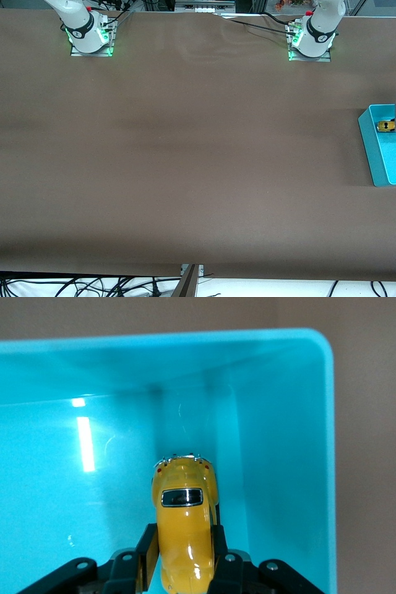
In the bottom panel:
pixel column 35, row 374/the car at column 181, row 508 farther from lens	The car at column 181, row 508.
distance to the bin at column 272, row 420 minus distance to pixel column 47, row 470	-1.0 inches.
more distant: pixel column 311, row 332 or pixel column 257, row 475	Pixel column 257, row 475.
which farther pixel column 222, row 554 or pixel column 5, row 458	Pixel column 5, row 458.
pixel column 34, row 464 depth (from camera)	7.0 inches.
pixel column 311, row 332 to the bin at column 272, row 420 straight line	2.4 inches.
